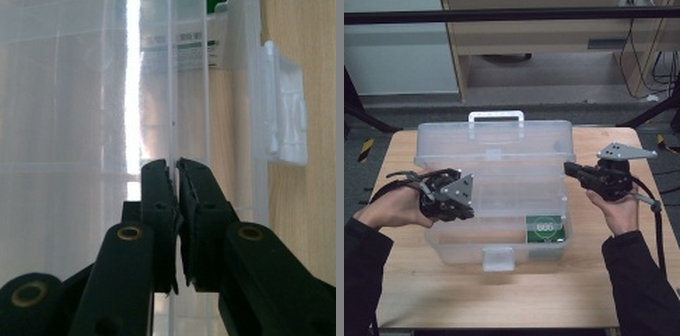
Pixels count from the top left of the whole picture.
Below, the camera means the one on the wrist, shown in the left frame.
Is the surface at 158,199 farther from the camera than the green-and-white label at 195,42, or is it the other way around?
It would be the green-and-white label at 195,42.
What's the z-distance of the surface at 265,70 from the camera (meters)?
About 0.170 meters.
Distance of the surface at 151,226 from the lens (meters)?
0.081 meters from the camera.
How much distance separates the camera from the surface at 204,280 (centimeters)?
I'd say 8.3 centimeters.
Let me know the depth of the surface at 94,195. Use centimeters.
Roughly 26.3 centimeters from the viewpoint.
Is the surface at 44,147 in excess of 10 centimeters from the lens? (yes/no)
yes
